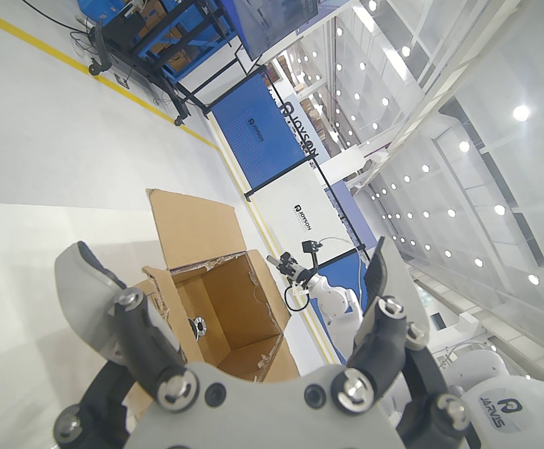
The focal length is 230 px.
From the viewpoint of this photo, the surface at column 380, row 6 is 4.21 m away.
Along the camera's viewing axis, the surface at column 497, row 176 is 4.43 m out.
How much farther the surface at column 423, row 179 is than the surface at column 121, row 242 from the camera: 5.92 m.
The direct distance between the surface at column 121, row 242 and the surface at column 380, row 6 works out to 6.04 m.
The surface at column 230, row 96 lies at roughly 3.46 m from the camera.
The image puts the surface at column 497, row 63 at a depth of 3.39 m.
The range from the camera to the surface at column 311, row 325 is 3.39 m.
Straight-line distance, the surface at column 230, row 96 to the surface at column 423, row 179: 5.63 m.
